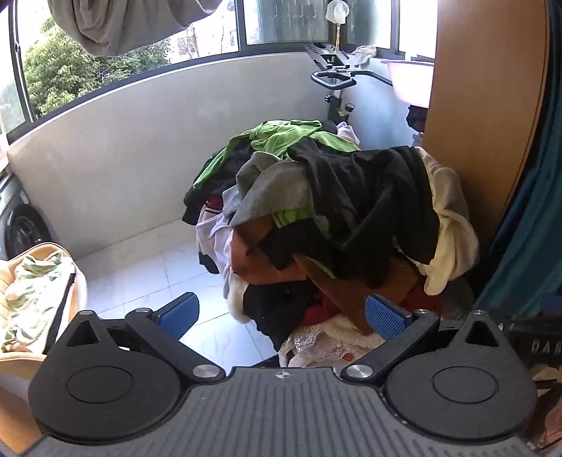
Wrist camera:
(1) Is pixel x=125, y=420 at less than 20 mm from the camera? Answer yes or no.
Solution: no
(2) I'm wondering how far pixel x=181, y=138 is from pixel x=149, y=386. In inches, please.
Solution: approximately 63.8 in
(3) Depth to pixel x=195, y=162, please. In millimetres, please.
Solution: approximately 1576 mm
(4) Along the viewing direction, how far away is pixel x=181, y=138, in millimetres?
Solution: approximately 1437 mm
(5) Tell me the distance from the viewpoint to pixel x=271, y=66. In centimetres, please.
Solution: approximately 140.7 cm
